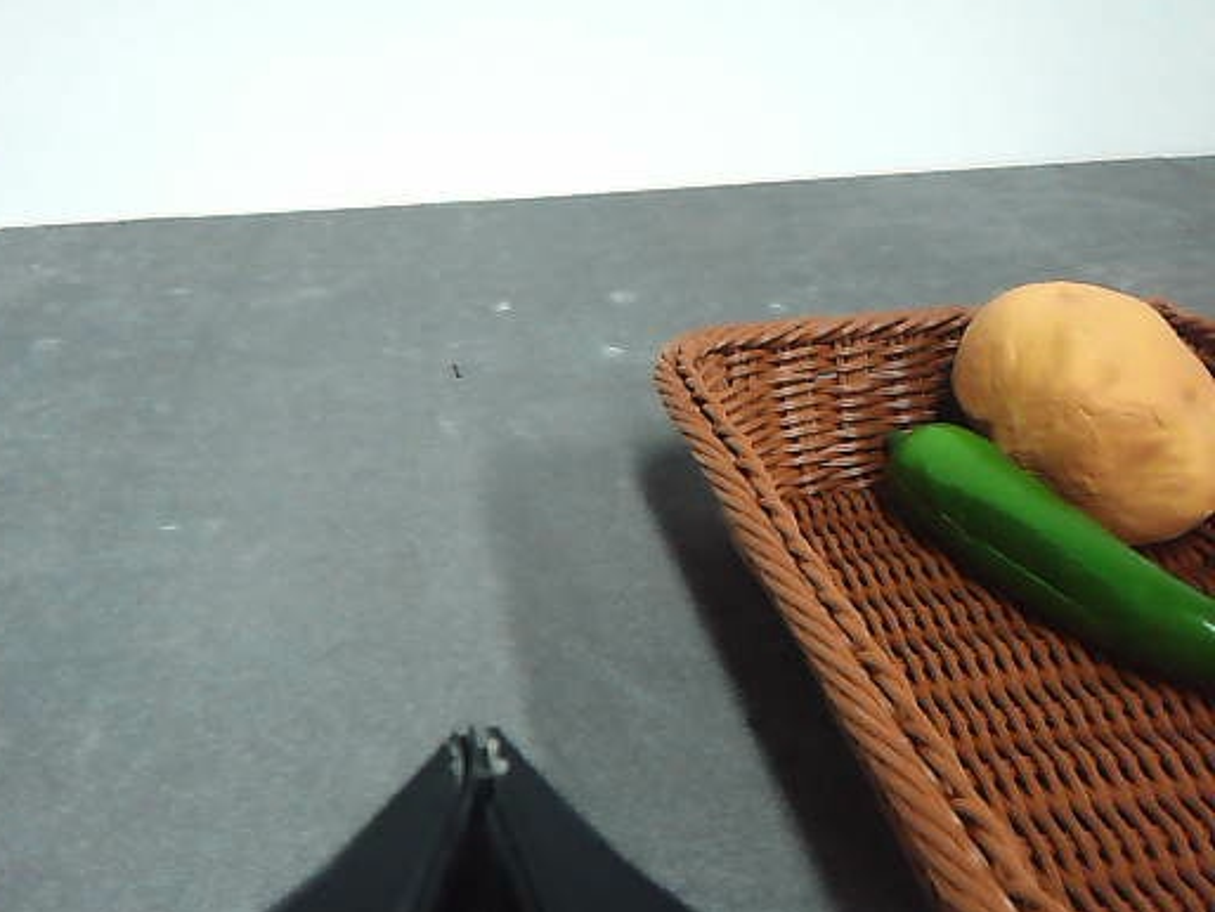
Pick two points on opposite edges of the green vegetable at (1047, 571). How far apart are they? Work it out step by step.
Physical span ~ 3.0 cm
Endpoints: (1024, 604), (1087, 515)
Span in the image = sqrt((1087 - 1024)**2 + (604 - 515)**2) = 109 px
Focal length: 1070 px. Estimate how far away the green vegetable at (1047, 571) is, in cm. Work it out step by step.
Distance = focal length * physical span / span in the image = 1070 * 3.0 / 109 = 29.4 cm
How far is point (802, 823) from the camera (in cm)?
27.0
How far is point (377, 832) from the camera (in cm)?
10.2
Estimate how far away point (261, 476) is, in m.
0.43
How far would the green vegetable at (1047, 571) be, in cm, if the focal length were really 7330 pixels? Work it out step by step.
Distance = focal length * physical span / span in the image = 7330 * 3.0 / 109 = 201.7 cm
